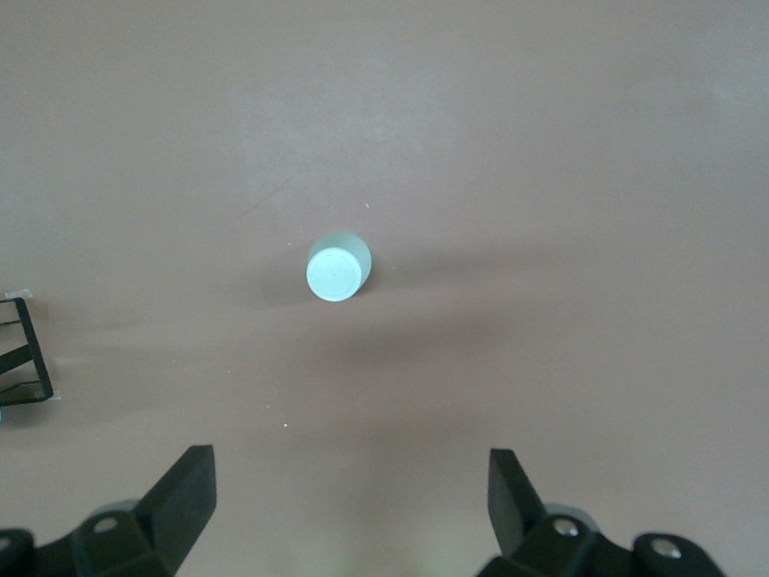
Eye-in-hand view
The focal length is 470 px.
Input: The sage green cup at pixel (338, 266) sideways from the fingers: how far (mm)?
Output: left: 36 mm
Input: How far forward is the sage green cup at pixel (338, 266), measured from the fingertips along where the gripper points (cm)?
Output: 31.6 cm
